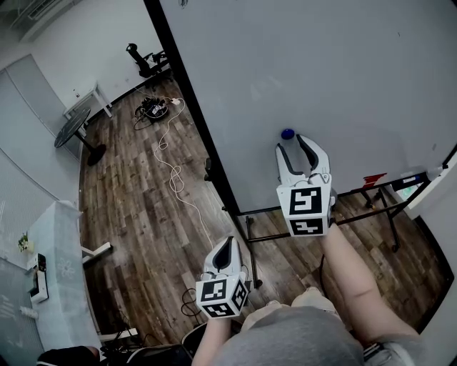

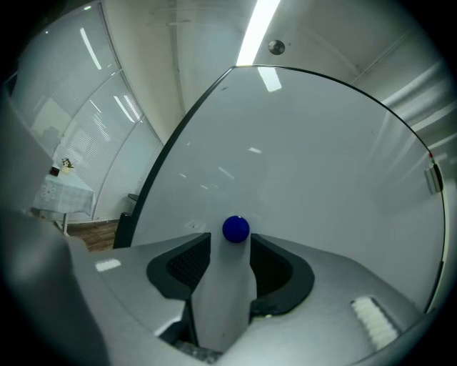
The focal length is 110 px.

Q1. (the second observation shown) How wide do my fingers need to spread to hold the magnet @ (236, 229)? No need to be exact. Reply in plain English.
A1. 0.03 meters

